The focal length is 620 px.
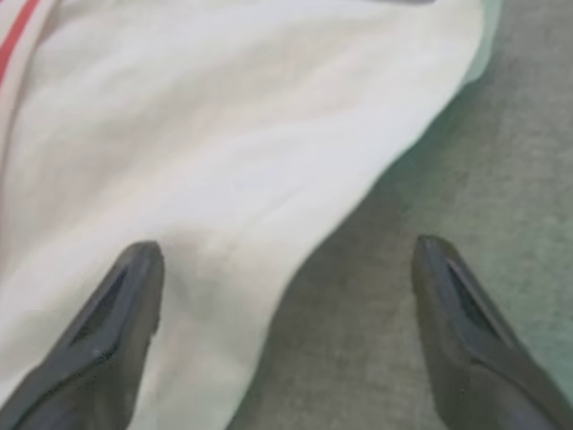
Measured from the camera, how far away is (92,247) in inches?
4.95

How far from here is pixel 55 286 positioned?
12.3 cm

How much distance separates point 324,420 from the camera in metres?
0.104

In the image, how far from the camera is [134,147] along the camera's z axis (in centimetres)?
14.0

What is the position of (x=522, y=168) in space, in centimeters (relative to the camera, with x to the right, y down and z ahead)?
(4.6, -0.9, 12.0)

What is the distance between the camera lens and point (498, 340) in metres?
0.084

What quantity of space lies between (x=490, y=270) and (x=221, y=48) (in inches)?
3.12

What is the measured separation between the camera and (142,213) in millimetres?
127

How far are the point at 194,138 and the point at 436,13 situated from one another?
60 millimetres

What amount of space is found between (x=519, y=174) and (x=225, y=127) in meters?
0.064

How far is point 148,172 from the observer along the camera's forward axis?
0.451ft

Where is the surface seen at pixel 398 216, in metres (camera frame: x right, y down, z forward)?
(0.022, 0.000, 0.122)

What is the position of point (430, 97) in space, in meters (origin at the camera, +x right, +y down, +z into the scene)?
(0.029, -0.024, 0.124)

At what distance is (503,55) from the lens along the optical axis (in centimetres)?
13.8

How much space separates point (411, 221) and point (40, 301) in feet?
0.245

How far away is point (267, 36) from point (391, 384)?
0.084 m

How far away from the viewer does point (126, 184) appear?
13.7 cm
